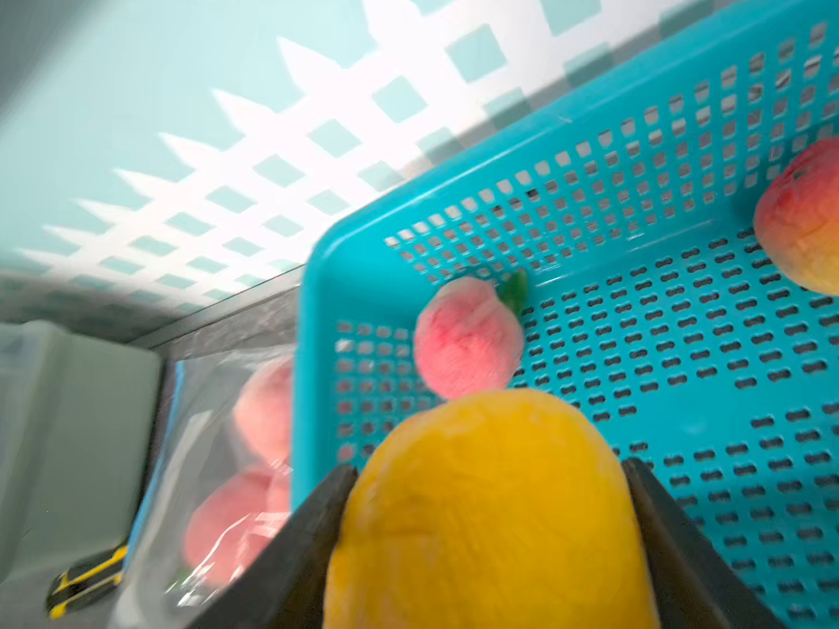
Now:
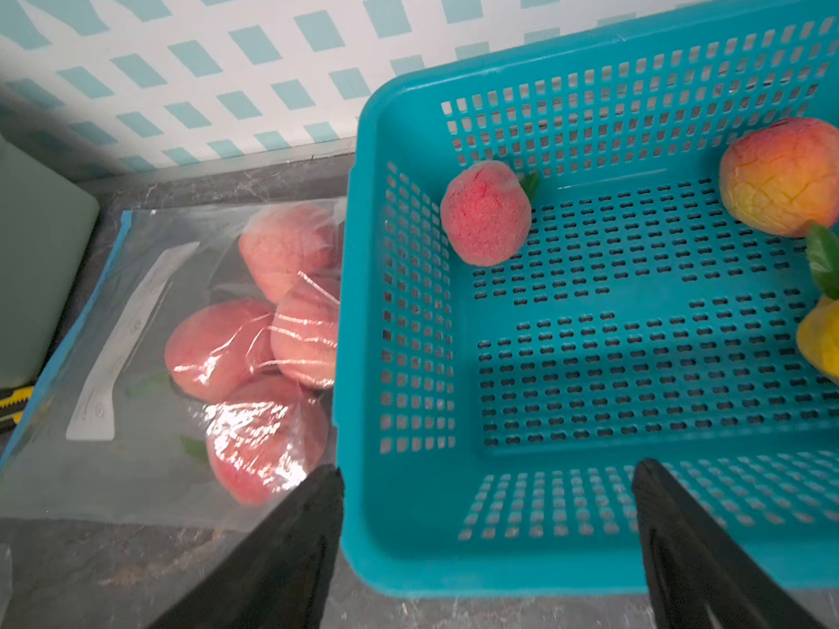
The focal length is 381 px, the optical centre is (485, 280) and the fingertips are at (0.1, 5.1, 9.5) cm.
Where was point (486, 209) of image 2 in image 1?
[451, 359]
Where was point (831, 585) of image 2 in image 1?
out of view
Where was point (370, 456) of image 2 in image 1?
out of view
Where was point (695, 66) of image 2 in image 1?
[683, 115]
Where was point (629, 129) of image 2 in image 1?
[619, 201]
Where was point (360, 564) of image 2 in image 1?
out of view
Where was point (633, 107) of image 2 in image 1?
[614, 180]
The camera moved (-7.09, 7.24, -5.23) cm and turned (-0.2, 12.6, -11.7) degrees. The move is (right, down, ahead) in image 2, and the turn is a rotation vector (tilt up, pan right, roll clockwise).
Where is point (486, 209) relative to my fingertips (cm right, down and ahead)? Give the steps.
In image 1: (451, 359)
Lens distortion: small
With the camera's turn undone = (451, 359) rotated by (0.2, -12.6, 11.7) degrees = (348, 344)
Disparity in x = 348 − 486 = -138 px
Pixels from centre = 348 − 485 = -137 px
Depth = (focal length × move right − pixels from centre × move ahead) ÷ disparity = (381 × (-7.09) − (-137) × (-5.23)) ÷ (-138) = (-2701.29 − 716.51) ÷ (-138) = -3417.8 ÷ (-138) = 24.8 cm
Right of the camera ≈ 0.0 cm
Down from the camera ≈ -4.3 cm
Offset = (right, down, depth) − fingertips = (0.0, -4.3, 24.8) − (0.1, 5.1, 9.5) = (-0.1, -9.4, 15.3) cm
Would the fingertips close on that exact spot? no
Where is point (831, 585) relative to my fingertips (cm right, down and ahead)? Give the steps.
In image 1: out of view, so can't triangulate
Depth by eye ≈ 12.9 cm
Right of the camera ≈ 11.7 cm
Down from the camera ≈ 9.6 cm
Offset = (right, down, depth) − fingertips = (11.7, 9.6, 12.9) − (0.1, 5.1, 9.5) = (11.6, 4.5, 3.4) cm
Would the fingertips close on that exact spot? no
